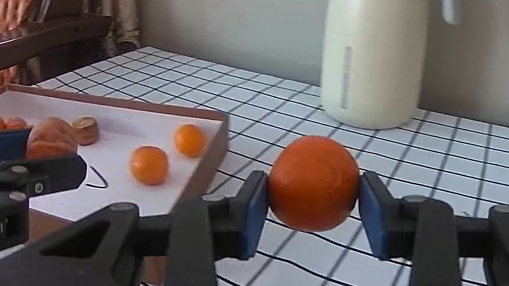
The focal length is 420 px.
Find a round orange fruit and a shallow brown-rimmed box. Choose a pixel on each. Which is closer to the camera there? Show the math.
Round orange fruit: pixel (313, 180), depth ≈ 13.0 cm
Shallow brown-rimmed box: pixel (129, 125), depth ≈ 45.6 cm
Depths: 13.0 < 45.6
Answer: round orange fruit
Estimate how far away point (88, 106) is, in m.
0.455
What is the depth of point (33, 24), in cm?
67.1
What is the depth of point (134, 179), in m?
0.386
